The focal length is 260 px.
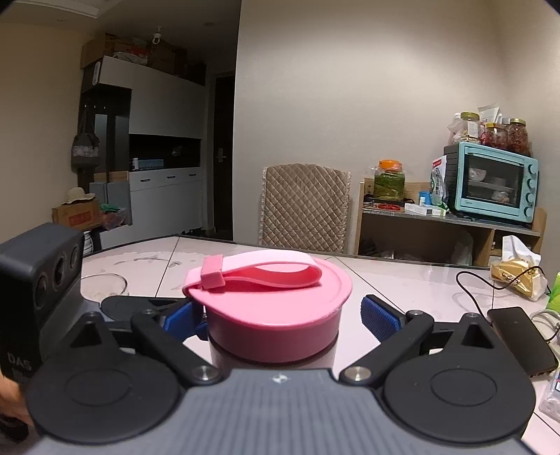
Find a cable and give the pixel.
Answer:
(497, 287)

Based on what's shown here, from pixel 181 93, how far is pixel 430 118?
2489 millimetres

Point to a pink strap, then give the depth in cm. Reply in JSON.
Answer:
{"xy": [259, 273], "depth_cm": 13.3}

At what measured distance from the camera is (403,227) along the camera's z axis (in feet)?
3.75

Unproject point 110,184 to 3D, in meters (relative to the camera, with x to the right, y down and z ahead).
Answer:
(-1.617, -0.487, 2.058)

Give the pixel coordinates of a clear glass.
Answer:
[102,285]

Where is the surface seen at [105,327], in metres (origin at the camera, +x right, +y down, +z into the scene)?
(-0.065, 0.034, 0.076)

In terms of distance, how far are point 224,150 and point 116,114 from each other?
1424 mm

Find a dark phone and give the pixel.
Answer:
(522, 340)

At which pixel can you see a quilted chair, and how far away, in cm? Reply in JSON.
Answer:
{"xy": [305, 207], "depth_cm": 121.3}

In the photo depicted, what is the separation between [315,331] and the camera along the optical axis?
11.8 cm

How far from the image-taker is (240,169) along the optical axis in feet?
4.75

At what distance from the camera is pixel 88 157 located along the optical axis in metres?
1.74

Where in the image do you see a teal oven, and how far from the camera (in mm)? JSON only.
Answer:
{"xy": [490, 182], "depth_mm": 822}

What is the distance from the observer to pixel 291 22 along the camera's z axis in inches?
44.41

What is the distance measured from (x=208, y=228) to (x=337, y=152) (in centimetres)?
233.1

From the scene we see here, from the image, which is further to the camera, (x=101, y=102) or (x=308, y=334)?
(x=101, y=102)

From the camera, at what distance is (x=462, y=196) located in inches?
33.93

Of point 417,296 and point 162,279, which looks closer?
point 417,296

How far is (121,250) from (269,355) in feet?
2.01

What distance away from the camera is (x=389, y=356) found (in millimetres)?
63

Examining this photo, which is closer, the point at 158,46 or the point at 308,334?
the point at 308,334

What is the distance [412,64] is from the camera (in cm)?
100.9
